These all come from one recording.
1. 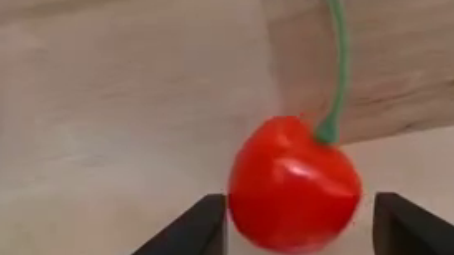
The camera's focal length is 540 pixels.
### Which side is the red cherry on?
right

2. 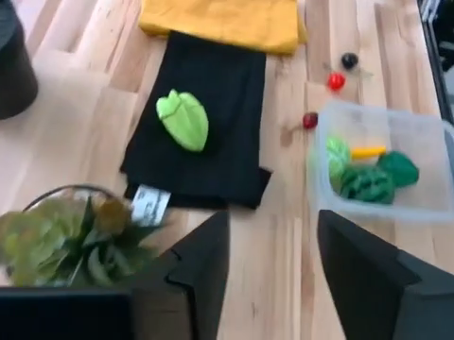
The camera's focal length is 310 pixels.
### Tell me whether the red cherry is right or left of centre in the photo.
right

